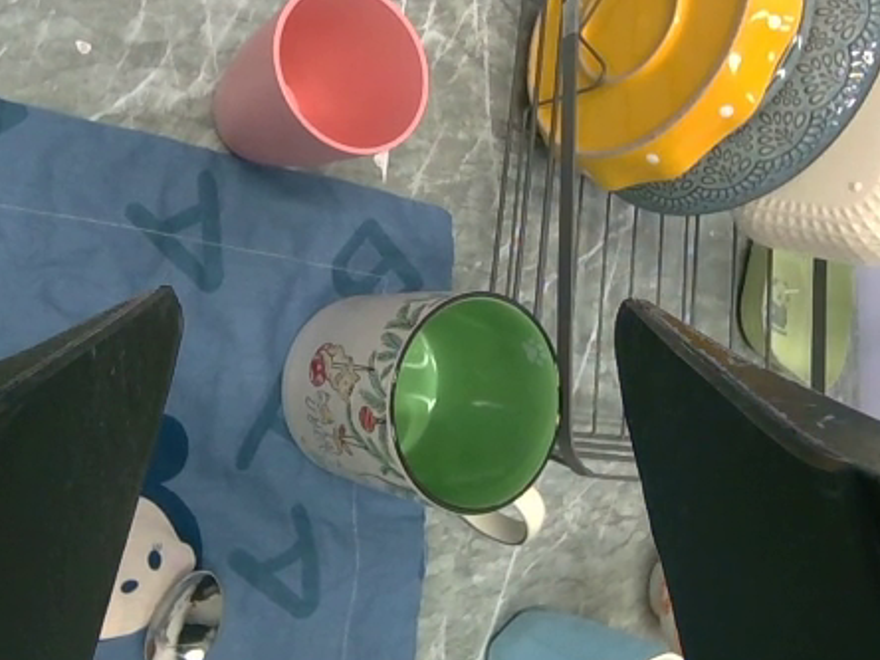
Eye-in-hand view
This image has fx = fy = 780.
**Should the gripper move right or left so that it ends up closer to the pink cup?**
Left

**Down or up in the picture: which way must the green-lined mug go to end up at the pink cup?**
Up

